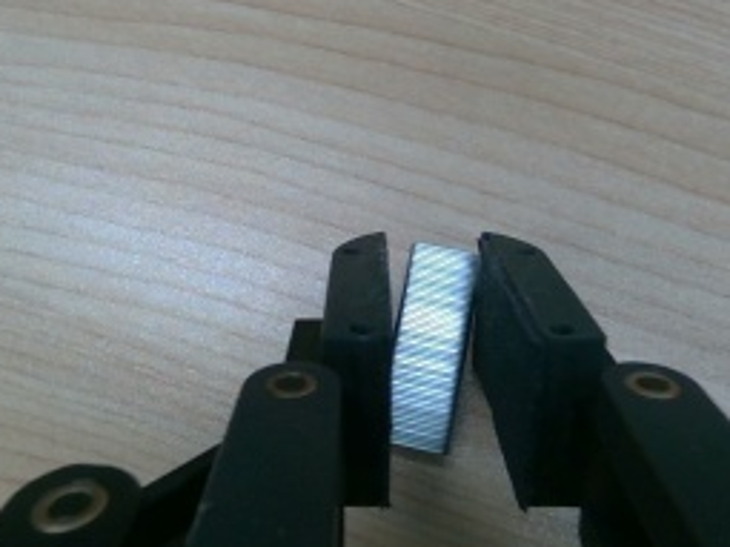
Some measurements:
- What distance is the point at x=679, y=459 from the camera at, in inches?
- 2.3 in
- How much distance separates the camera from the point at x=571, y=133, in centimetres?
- 12.6 cm
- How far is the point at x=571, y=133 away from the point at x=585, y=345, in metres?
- 0.068 m
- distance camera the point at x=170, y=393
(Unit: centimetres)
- 11.6 cm
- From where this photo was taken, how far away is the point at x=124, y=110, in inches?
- 5.2 in
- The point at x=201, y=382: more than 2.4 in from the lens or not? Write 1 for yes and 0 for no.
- 1
